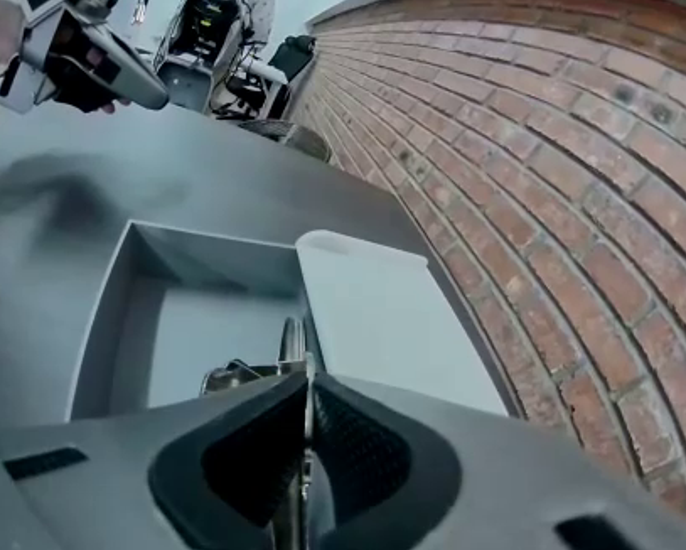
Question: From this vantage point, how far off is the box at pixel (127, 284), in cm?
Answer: 13.5 centimeters

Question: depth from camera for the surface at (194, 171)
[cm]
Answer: 27.9 centimeters

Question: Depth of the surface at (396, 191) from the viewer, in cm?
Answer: 66.4 centimeters

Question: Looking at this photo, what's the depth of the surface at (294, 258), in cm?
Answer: 19.4 centimeters

